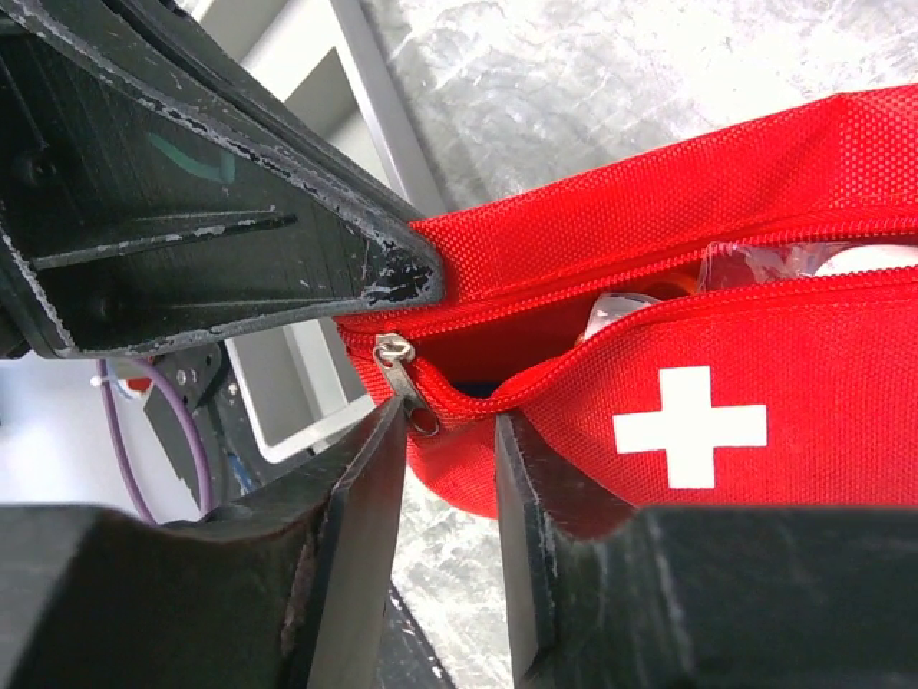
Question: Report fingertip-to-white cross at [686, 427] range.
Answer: 5.9 cm

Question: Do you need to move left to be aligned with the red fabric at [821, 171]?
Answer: no

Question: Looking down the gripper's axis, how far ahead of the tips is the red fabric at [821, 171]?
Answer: 1.9 cm

